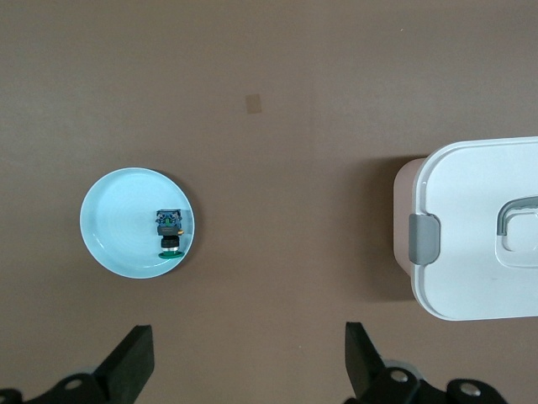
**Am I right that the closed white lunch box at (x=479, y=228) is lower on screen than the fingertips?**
no

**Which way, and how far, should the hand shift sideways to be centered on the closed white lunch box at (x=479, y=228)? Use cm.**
right: 27.2 cm

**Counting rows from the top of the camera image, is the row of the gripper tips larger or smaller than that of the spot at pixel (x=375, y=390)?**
smaller

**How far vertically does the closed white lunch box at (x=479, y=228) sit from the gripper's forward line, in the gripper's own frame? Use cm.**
up: 1.2 cm

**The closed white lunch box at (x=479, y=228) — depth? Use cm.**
40.7 cm

